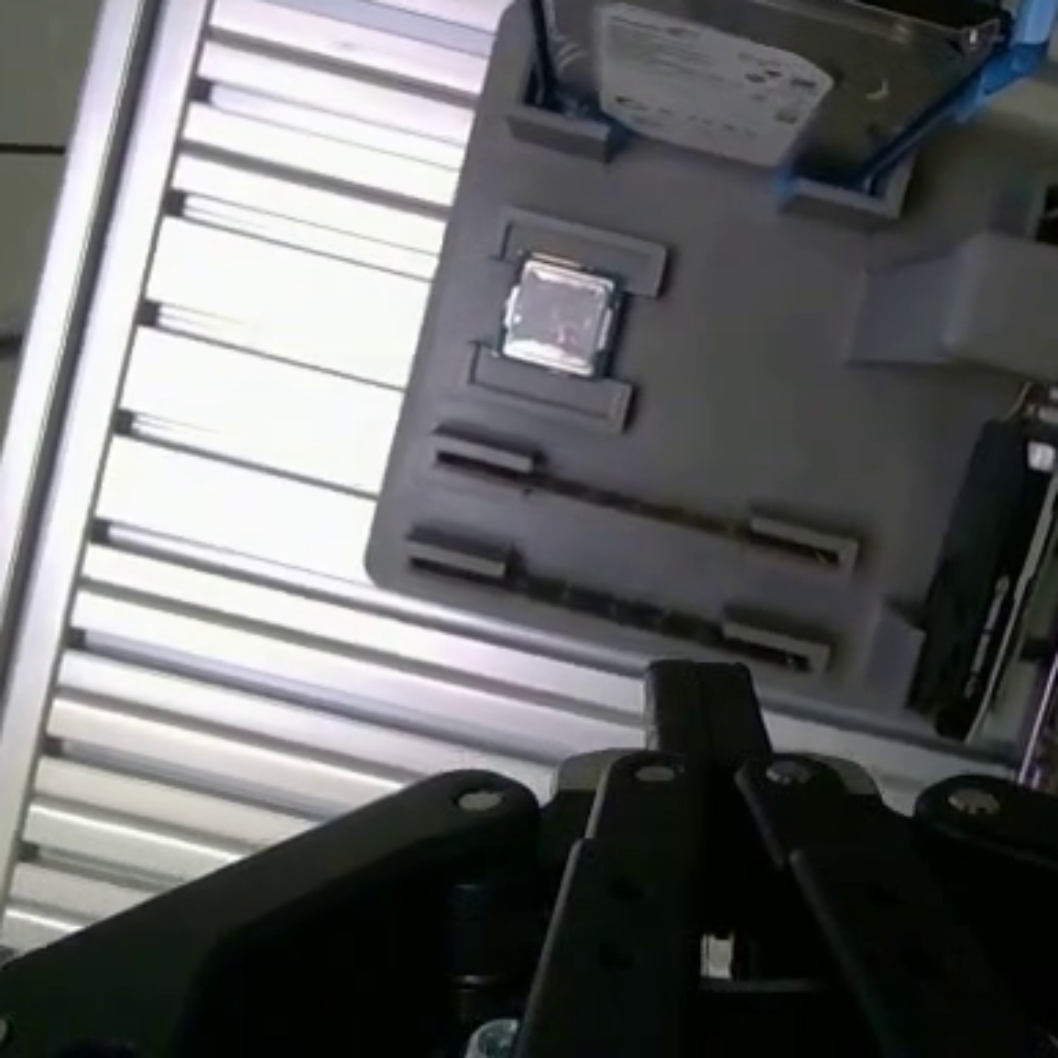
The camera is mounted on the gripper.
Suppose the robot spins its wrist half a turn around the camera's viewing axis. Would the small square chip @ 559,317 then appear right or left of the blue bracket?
Right.
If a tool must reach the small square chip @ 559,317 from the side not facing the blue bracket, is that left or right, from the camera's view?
Left.
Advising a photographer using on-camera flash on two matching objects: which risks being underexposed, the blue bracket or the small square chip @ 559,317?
The small square chip.
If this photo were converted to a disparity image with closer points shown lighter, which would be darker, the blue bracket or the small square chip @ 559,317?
The small square chip.
